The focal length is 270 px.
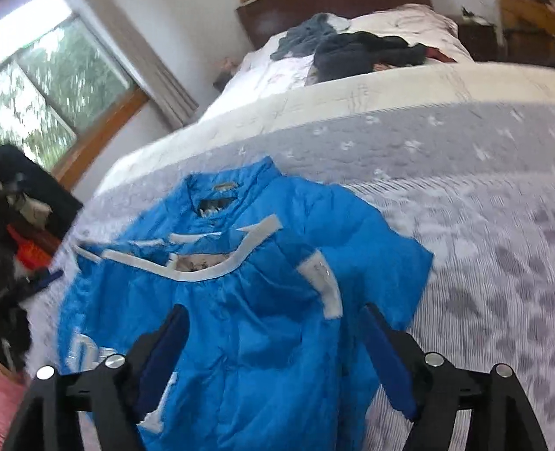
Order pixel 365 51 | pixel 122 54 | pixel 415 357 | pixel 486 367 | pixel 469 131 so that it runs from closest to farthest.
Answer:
pixel 415 357
pixel 486 367
pixel 469 131
pixel 365 51
pixel 122 54

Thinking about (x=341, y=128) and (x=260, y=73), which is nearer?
(x=341, y=128)

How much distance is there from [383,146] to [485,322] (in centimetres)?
23.7

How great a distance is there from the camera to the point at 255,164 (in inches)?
14.13

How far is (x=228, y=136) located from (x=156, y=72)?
1.957 m

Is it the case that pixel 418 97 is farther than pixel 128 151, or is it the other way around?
pixel 128 151

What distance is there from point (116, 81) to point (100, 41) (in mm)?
446

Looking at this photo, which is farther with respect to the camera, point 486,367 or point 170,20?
point 170,20

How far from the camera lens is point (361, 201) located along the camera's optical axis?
0.244 m

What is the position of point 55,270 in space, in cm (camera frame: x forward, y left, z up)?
(55.7, 63.3, -12.1)

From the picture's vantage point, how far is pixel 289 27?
2111 millimetres

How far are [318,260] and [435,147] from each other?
216mm

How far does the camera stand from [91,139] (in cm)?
150.8

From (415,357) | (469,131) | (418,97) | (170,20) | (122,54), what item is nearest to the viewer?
(415,357)

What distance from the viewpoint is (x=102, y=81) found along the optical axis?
1663 millimetres

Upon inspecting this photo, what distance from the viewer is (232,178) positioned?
38.7 cm

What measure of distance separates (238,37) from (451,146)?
117.68 inches

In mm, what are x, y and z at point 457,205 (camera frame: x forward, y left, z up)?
(216, -176, 21)

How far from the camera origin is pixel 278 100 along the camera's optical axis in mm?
520

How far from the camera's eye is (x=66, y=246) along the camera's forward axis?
61.8 cm

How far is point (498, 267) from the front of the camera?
6.49 inches

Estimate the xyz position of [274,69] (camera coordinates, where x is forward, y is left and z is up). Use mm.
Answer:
(1745, 18, 1166)

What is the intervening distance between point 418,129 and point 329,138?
128 millimetres
